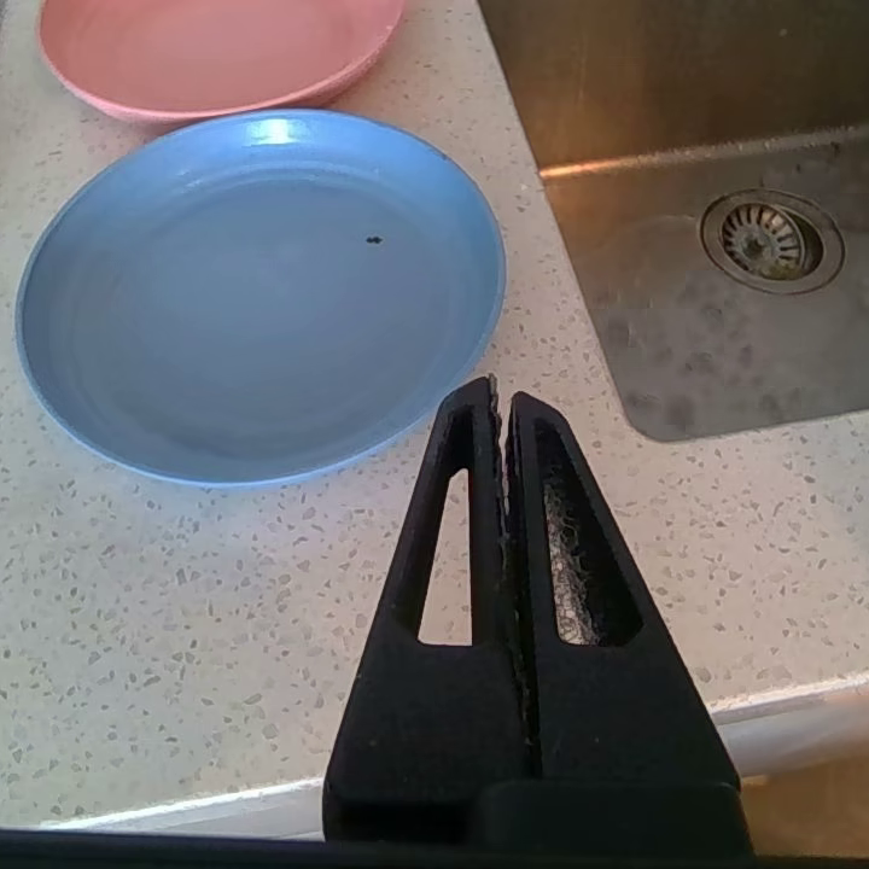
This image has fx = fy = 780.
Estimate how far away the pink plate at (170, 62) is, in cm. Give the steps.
Physical size ≈ 16.7 cm
Edge pixels: (48, 62), (374, 62)
Size in the image = 374 − 48 = 326 px
Depth = focal length × physical size / size in the image = 780 × 16.7 / 326 = 40.0 cm
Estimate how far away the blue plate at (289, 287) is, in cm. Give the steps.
Physical size ≈ 20.0 cm
Edge pixels: (28, 375), (494, 219)
Size in the image = √((494 − 28)² + (375 − 219)²) = 491 px
Depth = focal length × physical size / size in the image = 780 × 20.0 / 491 = 31.8 cm
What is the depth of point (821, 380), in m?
0.588
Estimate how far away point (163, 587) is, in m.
0.287
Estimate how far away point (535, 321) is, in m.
0.342
